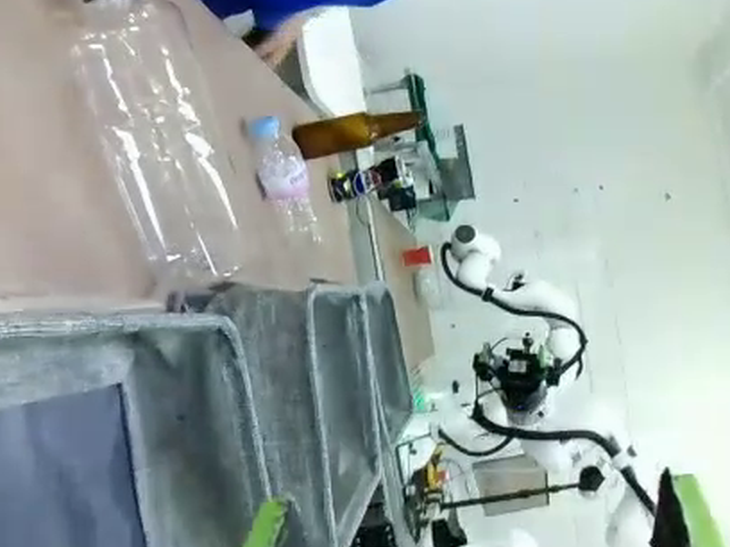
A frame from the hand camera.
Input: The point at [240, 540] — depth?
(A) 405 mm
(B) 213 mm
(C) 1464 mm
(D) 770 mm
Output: (A)
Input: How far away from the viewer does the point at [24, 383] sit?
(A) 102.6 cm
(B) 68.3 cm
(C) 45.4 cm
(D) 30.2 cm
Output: (D)
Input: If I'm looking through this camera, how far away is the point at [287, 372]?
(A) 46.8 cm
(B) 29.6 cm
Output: (A)
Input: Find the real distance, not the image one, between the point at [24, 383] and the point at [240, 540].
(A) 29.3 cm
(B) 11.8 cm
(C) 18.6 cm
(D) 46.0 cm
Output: (C)
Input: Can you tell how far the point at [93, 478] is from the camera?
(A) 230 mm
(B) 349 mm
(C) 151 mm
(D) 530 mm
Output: (B)
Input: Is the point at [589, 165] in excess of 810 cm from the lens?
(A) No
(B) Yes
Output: (A)
